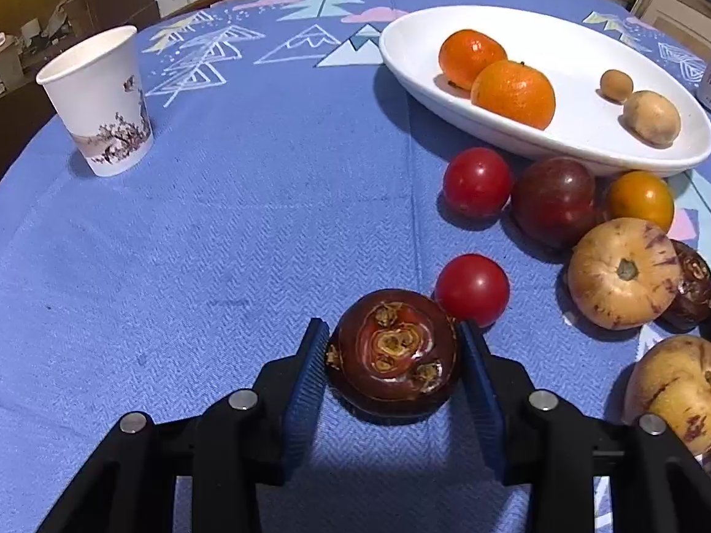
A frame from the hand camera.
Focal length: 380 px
In the photo, does the paper cup at pixel (92, 85) lie right or left of the blue patterned cloth at pixel (283, 195)?
1: left
2: right
1
With the camera as the reference point, is the paper cup at pixel (92, 85) closer or farther than the white plate at pixel (573, 54)?
1: farther
2: closer
2
What depth direction, closer to the camera or farther from it, takes the white plate at pixel (573, 54) to the blue patterned cloth at pixel (283, 195)?
1: farther
2: closer
2
Direction in the image for moving the white plate at pixel (573, 54) to the red tomato at pixel (470, 287)? Select up or down.
1: down
2: up
1
Toward the white plate at pixel (573, 54): does the red tomato at pixel (470, 287) go closer to the camera or farther from the camera?
1: closer
2: farther
2
